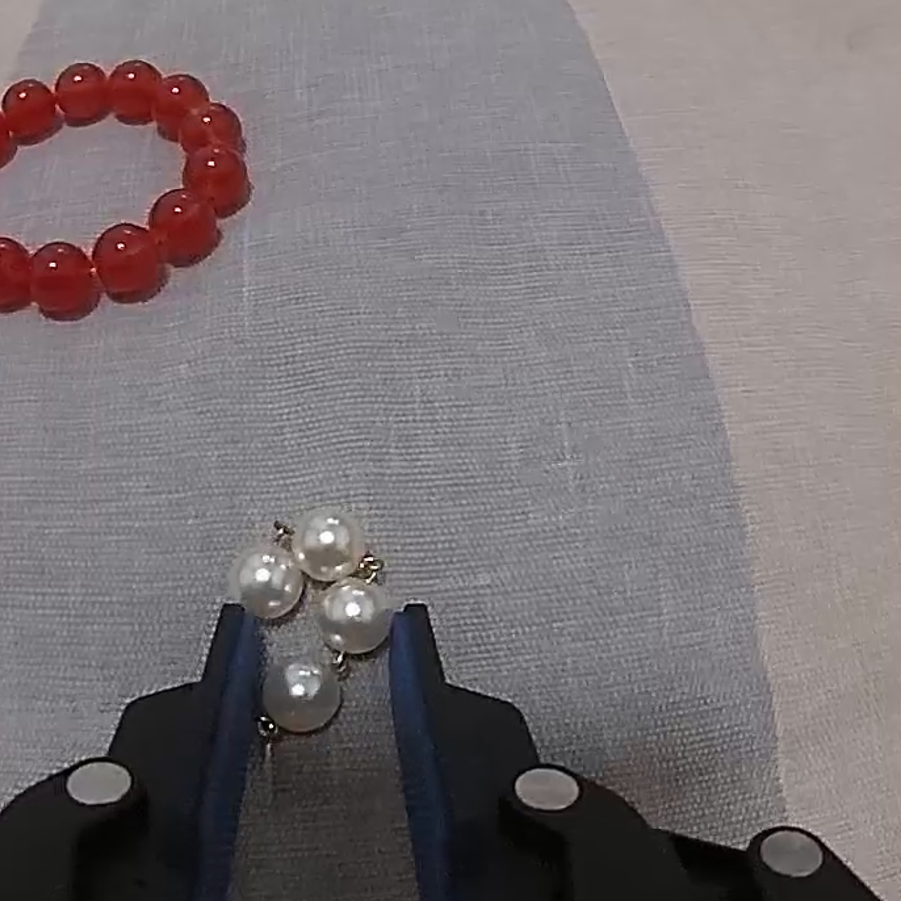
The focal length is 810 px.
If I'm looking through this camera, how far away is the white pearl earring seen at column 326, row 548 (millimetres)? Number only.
127
